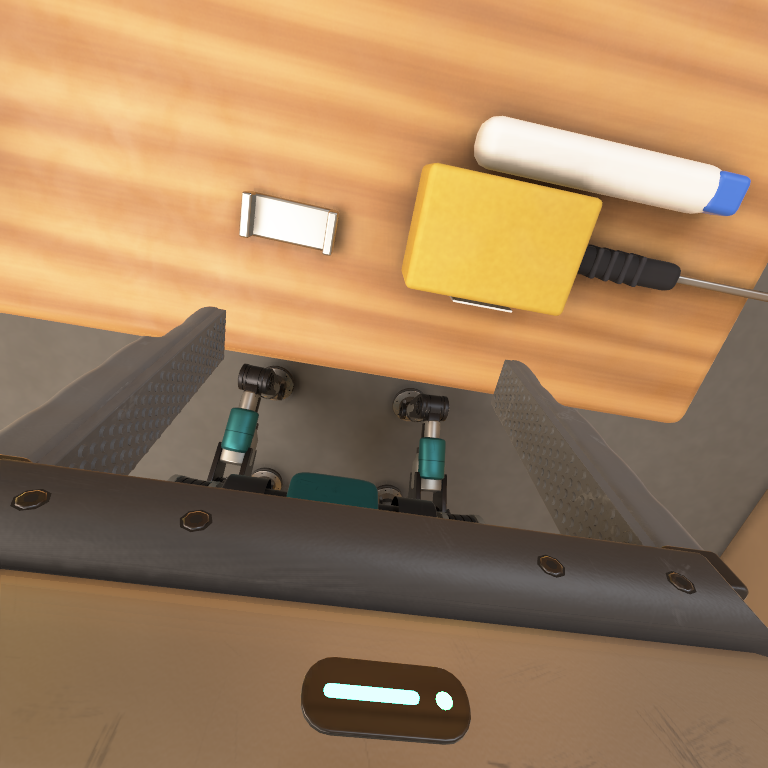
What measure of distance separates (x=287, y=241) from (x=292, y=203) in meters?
0.031

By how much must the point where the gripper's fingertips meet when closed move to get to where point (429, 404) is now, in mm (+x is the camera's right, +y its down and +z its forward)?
(112, 58, 797)

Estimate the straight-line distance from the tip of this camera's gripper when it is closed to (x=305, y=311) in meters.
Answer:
0.218

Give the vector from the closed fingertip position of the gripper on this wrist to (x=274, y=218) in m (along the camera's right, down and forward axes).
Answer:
(-0.083, -0.126, 0.161)

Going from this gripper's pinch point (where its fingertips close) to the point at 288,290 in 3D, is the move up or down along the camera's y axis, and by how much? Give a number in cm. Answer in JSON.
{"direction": "up", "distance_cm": 7.3}

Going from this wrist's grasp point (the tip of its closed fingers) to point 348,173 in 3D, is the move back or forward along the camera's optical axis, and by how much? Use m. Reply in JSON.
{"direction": "forward", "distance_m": 0.153}

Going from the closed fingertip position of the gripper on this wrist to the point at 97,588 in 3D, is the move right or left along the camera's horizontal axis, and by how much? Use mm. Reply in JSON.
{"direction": "left", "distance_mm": 27}

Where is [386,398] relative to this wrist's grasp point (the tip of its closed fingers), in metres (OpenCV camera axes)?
(0.016, 0.053, 1.051)

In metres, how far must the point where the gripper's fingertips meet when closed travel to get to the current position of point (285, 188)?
0.228

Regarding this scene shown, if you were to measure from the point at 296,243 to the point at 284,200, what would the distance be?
0.035 metres

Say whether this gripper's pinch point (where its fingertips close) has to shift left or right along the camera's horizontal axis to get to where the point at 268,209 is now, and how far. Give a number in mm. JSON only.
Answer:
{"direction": "left", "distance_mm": 87}

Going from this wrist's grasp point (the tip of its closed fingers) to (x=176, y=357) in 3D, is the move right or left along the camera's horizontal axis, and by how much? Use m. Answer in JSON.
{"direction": "left", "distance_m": 0.060}

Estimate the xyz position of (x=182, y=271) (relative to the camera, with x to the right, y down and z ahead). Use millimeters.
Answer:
(-178, -99, 391)

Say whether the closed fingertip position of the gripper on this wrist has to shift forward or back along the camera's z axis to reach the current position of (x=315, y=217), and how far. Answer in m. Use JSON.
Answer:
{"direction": "forward", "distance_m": 0.161}

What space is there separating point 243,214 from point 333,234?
7.2 centimetres

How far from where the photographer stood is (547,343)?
429 millimetres

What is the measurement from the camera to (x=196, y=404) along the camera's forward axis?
4.104 ft

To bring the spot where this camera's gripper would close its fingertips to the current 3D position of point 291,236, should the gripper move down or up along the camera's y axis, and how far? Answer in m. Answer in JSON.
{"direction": "up", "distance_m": 0.113}

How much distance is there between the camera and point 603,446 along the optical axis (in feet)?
0.474

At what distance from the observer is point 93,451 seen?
0.102m
